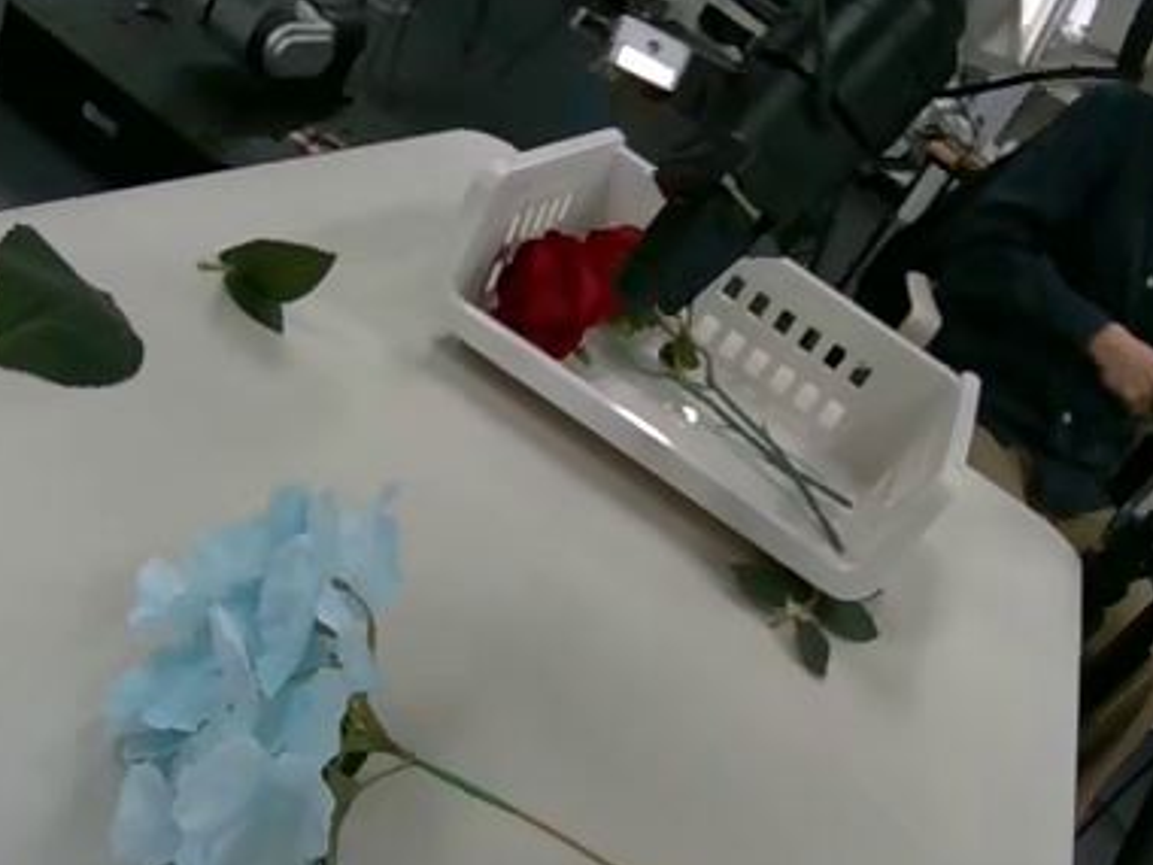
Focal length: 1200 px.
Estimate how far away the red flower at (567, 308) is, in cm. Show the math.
Actual size ≈ 8.2 cm
Endpoints: (567, 235), (567, 353)
Size in the image = 353 − 235 = 118 px
Depth = focal length × actual size / size in the image = 1200 × 8.2 / 118 = 83.4 cm
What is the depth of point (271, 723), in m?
0.386
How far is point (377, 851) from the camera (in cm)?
47.2
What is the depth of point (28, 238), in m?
0.598
